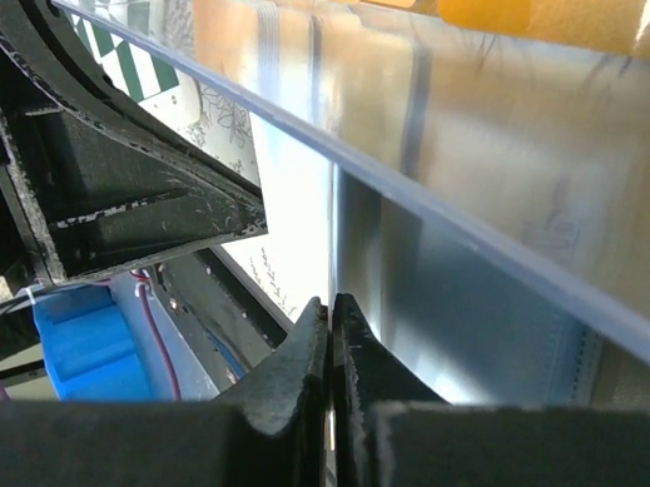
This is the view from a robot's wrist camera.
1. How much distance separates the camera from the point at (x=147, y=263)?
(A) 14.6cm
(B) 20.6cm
B
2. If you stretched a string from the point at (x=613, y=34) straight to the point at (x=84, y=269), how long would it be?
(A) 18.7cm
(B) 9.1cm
A
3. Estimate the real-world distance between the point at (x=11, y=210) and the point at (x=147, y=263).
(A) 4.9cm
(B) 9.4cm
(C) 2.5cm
A
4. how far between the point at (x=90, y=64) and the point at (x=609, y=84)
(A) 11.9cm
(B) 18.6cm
B
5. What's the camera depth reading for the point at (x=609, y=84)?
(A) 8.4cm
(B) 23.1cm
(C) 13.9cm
A
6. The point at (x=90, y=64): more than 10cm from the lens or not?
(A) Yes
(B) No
A
